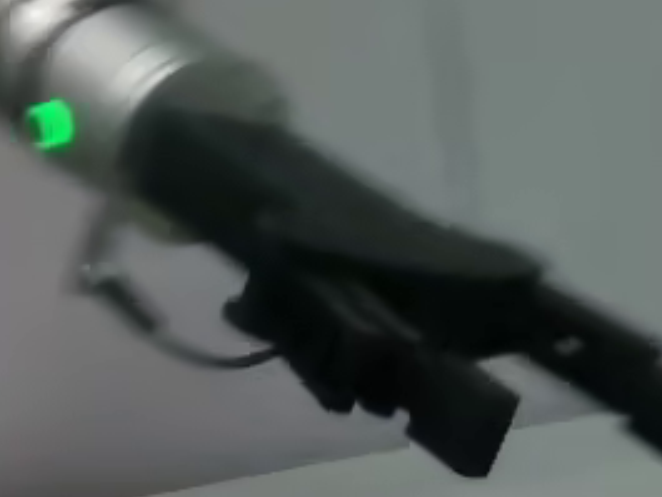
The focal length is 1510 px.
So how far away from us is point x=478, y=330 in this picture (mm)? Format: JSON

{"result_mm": 443}

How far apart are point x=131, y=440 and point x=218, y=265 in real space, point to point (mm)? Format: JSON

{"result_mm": 106}

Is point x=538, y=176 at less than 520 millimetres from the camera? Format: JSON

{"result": false}

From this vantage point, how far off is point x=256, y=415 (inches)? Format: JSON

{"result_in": 34.2}

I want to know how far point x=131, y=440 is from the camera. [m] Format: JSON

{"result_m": 0.854}

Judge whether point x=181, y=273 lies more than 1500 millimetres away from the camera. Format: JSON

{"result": false}

